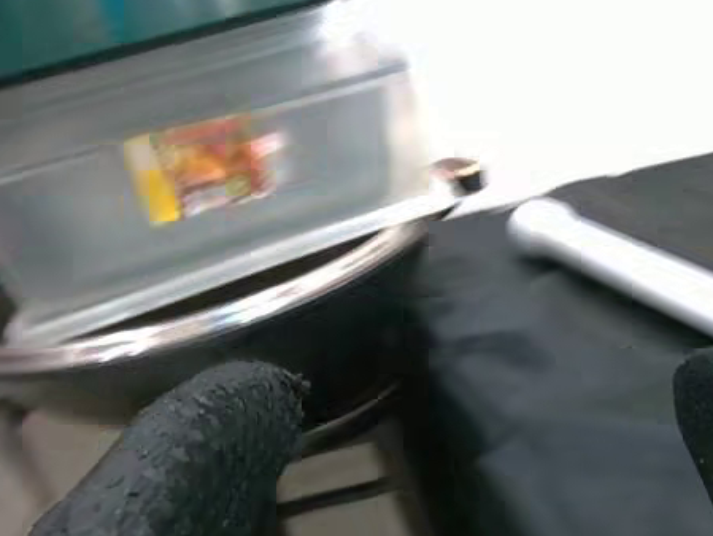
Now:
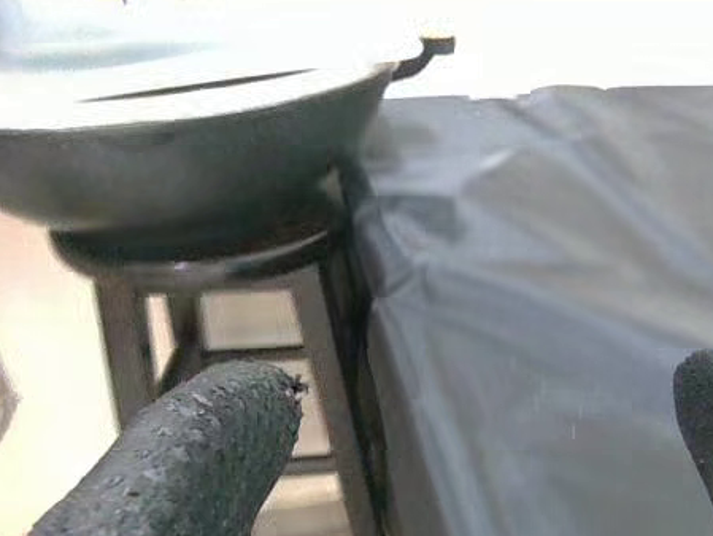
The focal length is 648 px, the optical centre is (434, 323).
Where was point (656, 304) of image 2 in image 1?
out of view
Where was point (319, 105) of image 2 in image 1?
[376, 273]
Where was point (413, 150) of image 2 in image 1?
[460, 284]
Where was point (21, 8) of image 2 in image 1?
[94, 241]
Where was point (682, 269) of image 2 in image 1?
out of view
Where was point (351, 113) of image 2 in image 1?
[404, 272]
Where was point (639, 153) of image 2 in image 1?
[678, 243]
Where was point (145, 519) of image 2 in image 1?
on the gripper
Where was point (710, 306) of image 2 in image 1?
out of view
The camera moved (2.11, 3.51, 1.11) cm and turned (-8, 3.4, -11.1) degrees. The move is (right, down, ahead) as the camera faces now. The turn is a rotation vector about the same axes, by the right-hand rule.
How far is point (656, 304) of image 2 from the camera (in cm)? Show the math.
In image 1: out of view, so can't triangulate
Depth: about 32.2 cm
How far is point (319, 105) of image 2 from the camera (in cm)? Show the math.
In image 1: (376, 273)
Lens distortion: small
Without the rotation = (376, 273) rotated by (8, -3.4, 11.1) degrees = (355, 166)
Disparity in y = 166 - 105 = 61 px
Pixels from centre = 166 - 323 = -157 px
Depth = (focal length * move down - pixels from centre * move ahead) / disparity = (648 * 3.51 - (-157) * 1.11) / 61 = (2274.48 - (-174.27)) / 61 = 2448.75 / 61 = 40.1 cm
